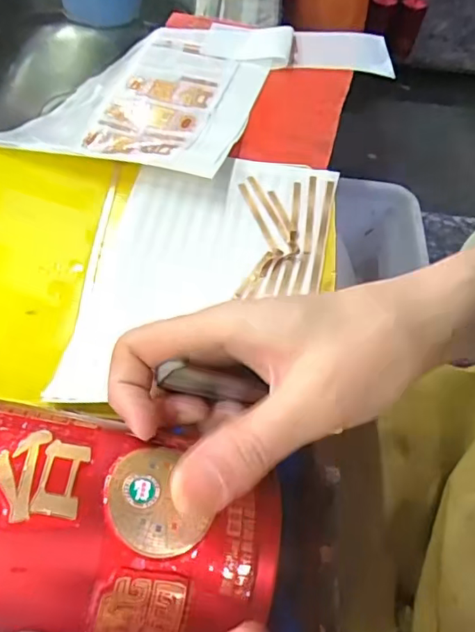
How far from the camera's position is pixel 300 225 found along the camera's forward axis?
41.5 centimetres

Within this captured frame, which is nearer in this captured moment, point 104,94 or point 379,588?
point 379,588

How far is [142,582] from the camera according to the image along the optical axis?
0.583ft

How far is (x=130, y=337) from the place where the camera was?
21.9cm

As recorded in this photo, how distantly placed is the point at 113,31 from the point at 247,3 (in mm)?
187

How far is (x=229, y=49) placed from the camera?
56.8cm

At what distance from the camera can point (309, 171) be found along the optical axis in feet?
1.478

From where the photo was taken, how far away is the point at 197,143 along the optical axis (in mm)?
460

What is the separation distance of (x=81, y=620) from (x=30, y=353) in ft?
0.681

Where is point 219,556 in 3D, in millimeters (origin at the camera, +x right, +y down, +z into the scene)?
(-6, 84, 185)

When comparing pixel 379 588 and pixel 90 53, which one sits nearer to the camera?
pixel 379 588

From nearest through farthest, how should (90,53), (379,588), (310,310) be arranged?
(310,310) → (379,588) → (90,53)

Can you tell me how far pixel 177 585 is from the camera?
0.591 feet

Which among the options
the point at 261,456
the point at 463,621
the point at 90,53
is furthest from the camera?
the point at 90,53

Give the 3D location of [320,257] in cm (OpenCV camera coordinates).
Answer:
(6.3, -4.5, 39.9)

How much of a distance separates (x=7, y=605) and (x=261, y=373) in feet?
0.384

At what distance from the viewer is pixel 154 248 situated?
54.7cm

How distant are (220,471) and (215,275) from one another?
1.331 ft

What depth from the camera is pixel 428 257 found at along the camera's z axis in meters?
1.278

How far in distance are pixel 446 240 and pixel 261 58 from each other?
0.908m

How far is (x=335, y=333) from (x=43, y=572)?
0.130m

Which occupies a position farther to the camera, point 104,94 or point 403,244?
point 403,244

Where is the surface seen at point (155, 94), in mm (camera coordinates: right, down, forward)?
(-81, -219, 515)
